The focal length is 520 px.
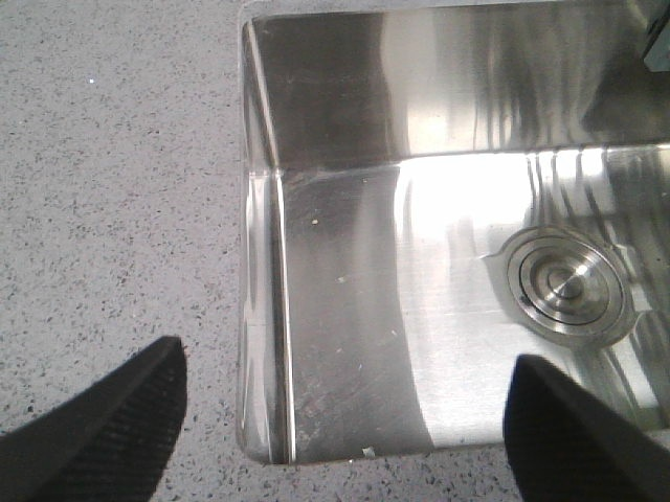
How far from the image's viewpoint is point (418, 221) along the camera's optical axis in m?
0.536

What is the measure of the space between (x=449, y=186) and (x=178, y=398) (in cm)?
48.9

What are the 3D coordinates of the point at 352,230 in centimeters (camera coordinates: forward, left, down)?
(52.6, -3.0, 0.2)

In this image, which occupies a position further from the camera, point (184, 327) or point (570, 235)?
point (570, 235)

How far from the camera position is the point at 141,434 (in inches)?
3.62

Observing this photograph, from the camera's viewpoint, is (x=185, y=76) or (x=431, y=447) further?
(x=431, y=447)

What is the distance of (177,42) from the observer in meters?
0.385

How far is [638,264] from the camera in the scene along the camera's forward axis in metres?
0.520

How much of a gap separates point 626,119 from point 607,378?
0.281 m

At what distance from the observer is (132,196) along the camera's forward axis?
311 millimetres

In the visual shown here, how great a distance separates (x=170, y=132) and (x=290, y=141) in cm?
21.1

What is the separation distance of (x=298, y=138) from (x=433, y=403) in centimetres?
28.7

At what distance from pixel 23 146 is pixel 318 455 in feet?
1.031

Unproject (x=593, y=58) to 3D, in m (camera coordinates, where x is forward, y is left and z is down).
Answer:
(0.482, -0.251, -0.159)

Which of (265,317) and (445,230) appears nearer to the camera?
(265,317)

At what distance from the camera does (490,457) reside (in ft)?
0.785

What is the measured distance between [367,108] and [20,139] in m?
0.304

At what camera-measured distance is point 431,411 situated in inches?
17.31

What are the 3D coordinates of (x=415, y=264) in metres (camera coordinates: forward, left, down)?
(0.510, -0.091, 0.035)

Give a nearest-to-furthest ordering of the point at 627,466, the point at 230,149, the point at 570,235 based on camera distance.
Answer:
the point at 627,466, the point at 230,149, the point at 570,235

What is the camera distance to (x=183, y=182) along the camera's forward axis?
0.316 m

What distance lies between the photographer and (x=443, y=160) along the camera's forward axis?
57.5 cm

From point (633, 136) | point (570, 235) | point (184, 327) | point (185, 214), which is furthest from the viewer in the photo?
point (633, 136)
